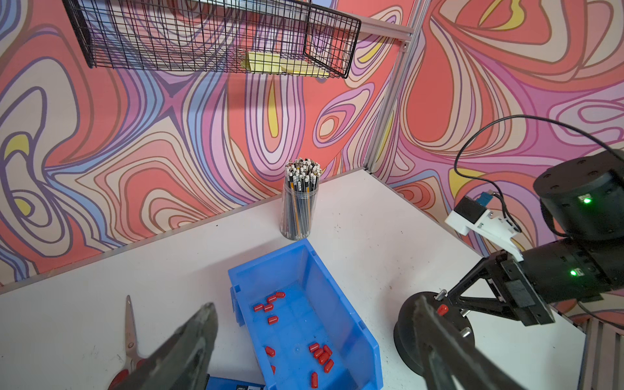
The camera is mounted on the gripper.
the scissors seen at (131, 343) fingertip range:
44 cm
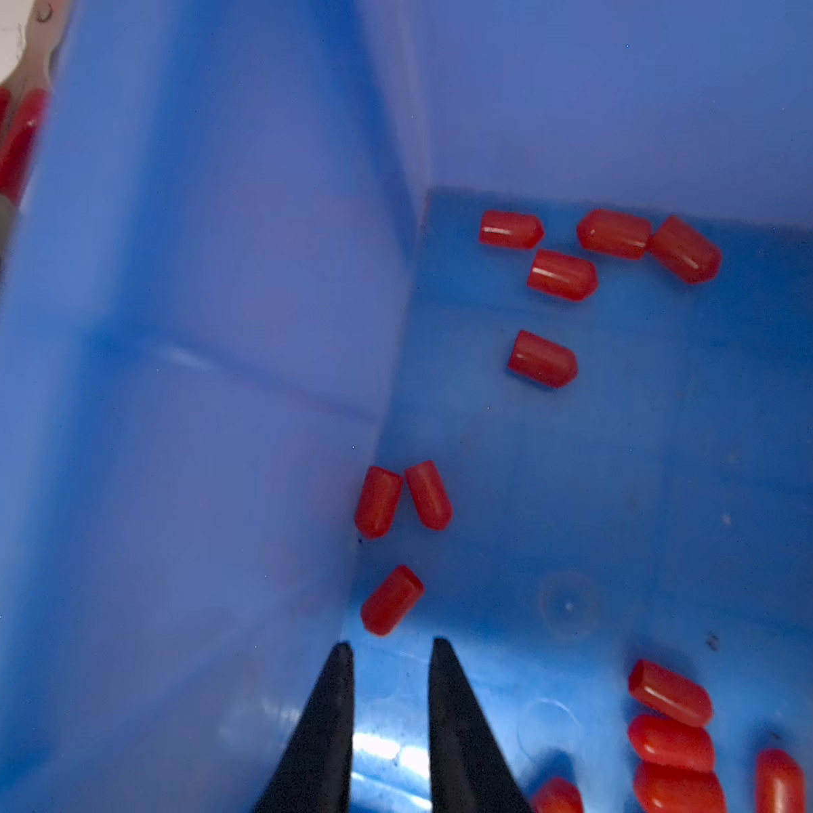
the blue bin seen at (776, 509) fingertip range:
11 cm
